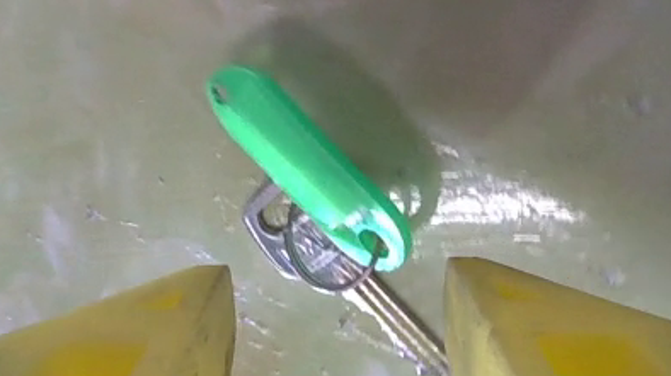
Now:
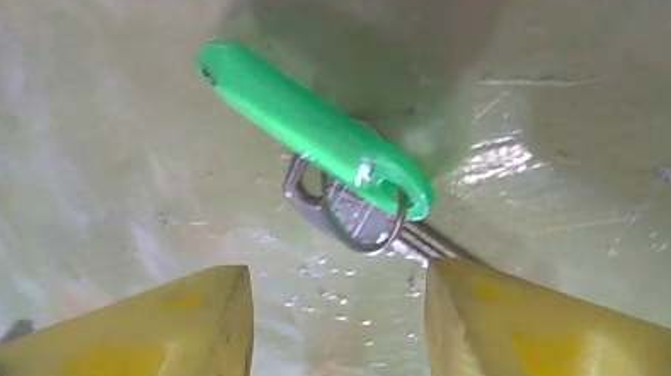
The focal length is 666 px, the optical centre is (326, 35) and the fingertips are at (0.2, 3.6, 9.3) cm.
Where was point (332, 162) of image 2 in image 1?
[324, 202]
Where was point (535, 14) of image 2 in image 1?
[543, 120]
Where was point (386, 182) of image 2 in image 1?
[367, 231]
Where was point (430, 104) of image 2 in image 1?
[418, 170]
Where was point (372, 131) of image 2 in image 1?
[372, 184]
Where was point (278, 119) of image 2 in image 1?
[282, 152]
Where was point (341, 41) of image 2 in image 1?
[354, 95]
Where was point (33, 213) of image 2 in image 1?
out of view
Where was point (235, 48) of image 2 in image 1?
[265, 78]
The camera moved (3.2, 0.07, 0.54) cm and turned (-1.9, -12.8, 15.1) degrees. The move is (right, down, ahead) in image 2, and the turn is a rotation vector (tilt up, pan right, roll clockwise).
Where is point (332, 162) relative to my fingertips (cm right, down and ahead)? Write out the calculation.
In image 1: (324, 202)
Lens distortion: small
Without the rotation = (324, 202) rotated by (1.9, 12.8, -15.1) degrees = (515, 159)
Disparity in x = 515 - 332 = 183 px
Pixels from centre = 515 - 326 = 189 px
Depth = (focal length * move right - pixels from centre * move ahead) / disparity = (666 * 3.2 - 189 * 0.54) / 183 = (2131.2 - 102.06) / 183 = 2029.14 / 183 = 11.1 cm
Right of the camera = (x - centre x) * depth / focal length = (332 - 326) * 11.1 / 666 = 0.1 cm
Down from the camera = (y - centre y) * depth / focal length = (162 - 35) * 11.1 / 666 = 2.1 cm
Offset = (right, down, depth) - fingertips = (0.1, 2.1, 11.1) - (0.2, 3.6, 9.3) = (-0.1, -1.5, 1.8) cm
Between the fingers? no
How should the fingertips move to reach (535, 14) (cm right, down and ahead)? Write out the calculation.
In image 1: (543, 120)
Lens distortion: small
Without the rotation = (543, 120) rotated by (1.9, 12.8, -15.1) degrees = (735, 19)
Disparity in x = 735 - 535 = 200 px
Pixels from centre = 735 - 326 = 409 px
Depth = (focal length * move right - pixels from centre * move ahead) / disparity = (666 * 3.2 - 409 * 0.54) / 200 = (2131.2 - 220.86) / 200 = 1910.34 / 200 = 9.6 cm
Right of the camera = (x - centre x) * depth / focal length = (535 - 326) * 9.6 / 666 = 3.0 cm
Down from the camera = (y - centre y) * depth / focal length = (14 - 35) * 9.6 / 666 = -0.3 cm
Offset = (right, down, depth) - fingertips = (3.0, -0.3, 9.6) - (0.2, 3.6, 9.3) = (2.8, -3.9, 0.3) cm
Between the fingers? no
